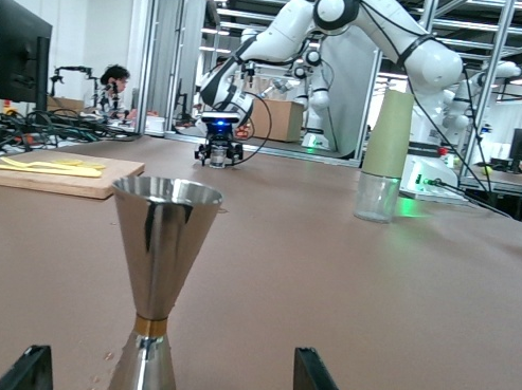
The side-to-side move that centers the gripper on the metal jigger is 0.2 centimeters to the left.
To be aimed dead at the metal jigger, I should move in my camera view up.
